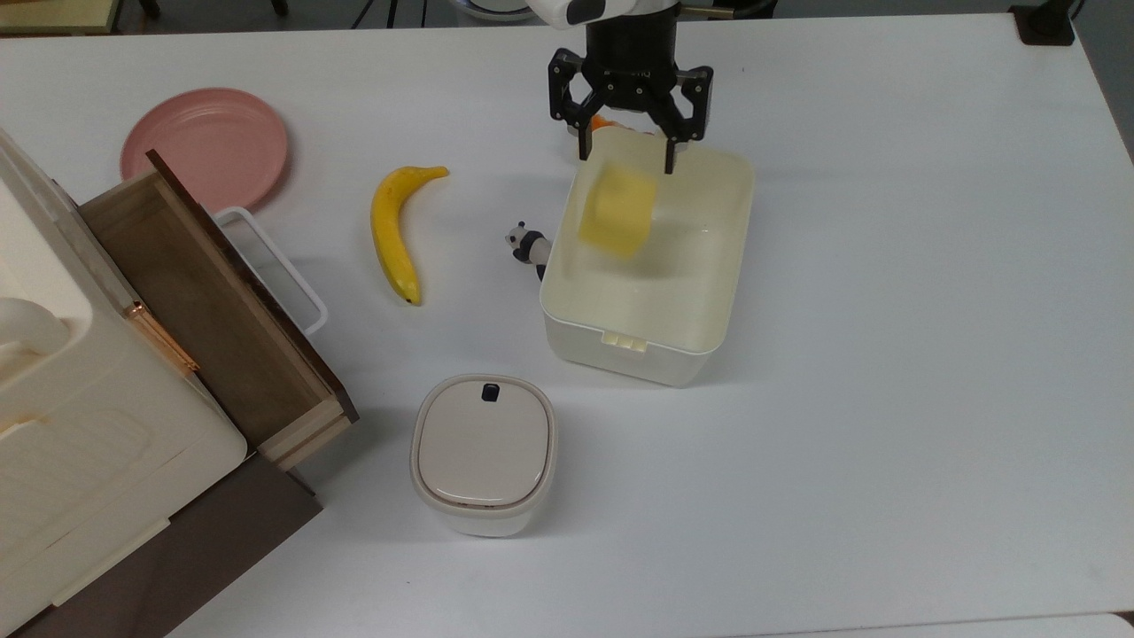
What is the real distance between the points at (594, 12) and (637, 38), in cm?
5.0
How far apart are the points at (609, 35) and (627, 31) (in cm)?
1.5
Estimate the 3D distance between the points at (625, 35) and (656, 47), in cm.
3.0
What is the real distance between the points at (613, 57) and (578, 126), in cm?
10.4
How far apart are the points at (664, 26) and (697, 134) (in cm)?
10.9
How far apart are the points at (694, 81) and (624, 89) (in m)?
0.061
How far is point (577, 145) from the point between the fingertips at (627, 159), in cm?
5.0
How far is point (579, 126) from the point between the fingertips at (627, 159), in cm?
6.0
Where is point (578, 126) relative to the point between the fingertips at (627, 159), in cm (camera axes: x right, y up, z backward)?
-4.8, 2.6, 2.8
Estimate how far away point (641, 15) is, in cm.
62.9
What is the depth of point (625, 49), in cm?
62.9
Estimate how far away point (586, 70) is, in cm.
68.4
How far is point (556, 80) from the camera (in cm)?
69.9
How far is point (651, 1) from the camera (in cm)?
59.2
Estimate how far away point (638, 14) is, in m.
0.624
